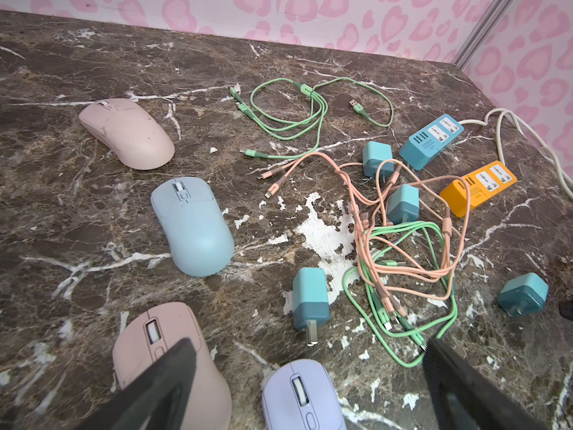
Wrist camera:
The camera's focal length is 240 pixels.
Input: Does the extended centerline of the gripper come within 50mm of the teal adapter seen at [311, 303]?
Output: no
Input: Between the back pink mouse seen at [115, 120] and the blue mouse seen at [182, 200], which lies closer to the gripper fingers? Reply in plain English.
Output: Given the back pink mouse seen at [115, 120] and the blue mouse seen at [182, 200], the closer one to the gripper is the blue mouse.
